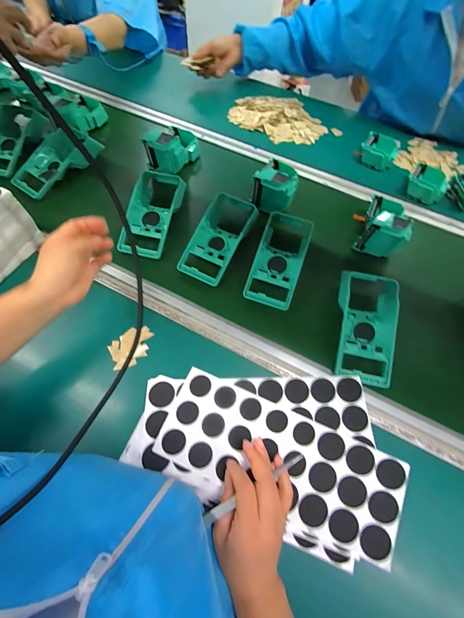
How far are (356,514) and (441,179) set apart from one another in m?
0.66

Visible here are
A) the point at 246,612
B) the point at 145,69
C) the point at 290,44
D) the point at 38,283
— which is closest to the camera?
the point at 246,612

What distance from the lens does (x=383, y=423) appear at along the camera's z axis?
386 millimetres

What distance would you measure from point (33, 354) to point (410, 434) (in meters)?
0.56

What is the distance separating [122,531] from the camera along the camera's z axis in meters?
0.23

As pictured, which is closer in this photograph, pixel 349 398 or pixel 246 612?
pixel 246 612

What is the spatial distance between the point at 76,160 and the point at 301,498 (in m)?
0.72

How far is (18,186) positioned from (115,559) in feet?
2.19

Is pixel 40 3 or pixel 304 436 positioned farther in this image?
pixel 40 3

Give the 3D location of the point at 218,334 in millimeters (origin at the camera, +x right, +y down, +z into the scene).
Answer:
(-22, 42, 436)

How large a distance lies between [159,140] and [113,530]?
0.61 meters

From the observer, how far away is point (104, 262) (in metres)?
0.40

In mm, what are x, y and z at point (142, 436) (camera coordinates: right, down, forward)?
(-116, 165, 350)

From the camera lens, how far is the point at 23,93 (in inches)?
26.50

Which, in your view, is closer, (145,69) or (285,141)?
(285,141)

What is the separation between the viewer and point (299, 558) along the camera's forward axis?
0.54 meters

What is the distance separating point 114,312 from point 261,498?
0.35 m

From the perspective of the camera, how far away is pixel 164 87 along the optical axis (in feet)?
2.54

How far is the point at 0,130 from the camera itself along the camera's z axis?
2.025 ft

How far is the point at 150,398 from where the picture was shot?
1.213ft

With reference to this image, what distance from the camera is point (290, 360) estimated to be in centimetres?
42.3

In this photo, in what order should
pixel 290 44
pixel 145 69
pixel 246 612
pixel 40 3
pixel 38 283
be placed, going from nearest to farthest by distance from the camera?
pixel 246 612 < pixel 38 283 < pixel 290 44 < pixel 145 69 < pixel 40 3

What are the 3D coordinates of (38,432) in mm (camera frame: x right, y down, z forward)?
(-264, 169, 368)
